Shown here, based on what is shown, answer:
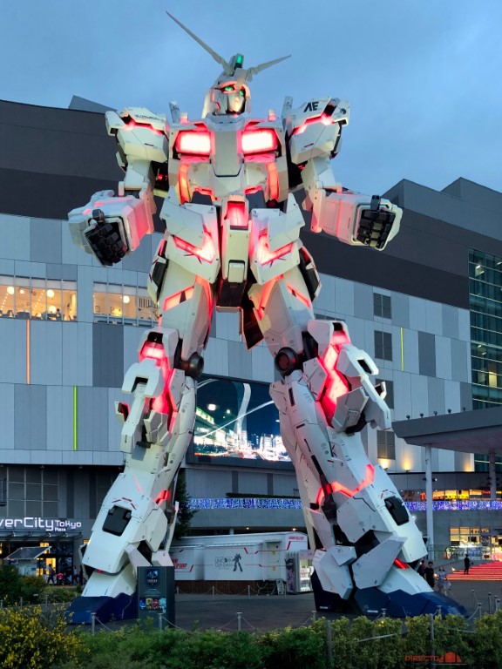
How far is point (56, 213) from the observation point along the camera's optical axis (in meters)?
48.8

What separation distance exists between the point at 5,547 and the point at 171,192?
39.2 metres

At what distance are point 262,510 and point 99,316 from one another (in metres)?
15.6

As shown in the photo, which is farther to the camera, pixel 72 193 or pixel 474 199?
pixel 474 199

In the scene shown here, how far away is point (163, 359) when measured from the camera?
13984mm

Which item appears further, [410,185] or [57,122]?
[410,185]

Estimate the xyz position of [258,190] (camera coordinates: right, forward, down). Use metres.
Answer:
(0.13, 14.96, -2.48)

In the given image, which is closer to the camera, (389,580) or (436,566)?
(389,580)

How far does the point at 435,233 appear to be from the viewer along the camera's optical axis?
66188mm

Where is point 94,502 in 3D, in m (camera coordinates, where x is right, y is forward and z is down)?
(-9.15, 50.91, 9.81)

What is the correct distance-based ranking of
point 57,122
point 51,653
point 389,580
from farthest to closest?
point 57,122 → point 389,580 → point 51,653

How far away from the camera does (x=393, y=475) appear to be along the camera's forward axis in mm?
62812

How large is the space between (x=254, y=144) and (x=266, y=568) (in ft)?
66.5

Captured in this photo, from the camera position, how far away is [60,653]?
29.0ft

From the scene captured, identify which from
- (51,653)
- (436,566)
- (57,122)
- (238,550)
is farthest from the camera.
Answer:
(57,122)

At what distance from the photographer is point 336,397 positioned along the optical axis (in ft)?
45.5

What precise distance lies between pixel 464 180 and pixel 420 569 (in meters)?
61.4

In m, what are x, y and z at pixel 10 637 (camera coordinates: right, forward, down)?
(-2.38, 8.62, 3.00)

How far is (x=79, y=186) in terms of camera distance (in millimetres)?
49094

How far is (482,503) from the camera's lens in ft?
167

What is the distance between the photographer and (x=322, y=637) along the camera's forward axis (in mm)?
10203

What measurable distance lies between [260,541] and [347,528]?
18.4 m

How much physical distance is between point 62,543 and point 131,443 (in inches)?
1555
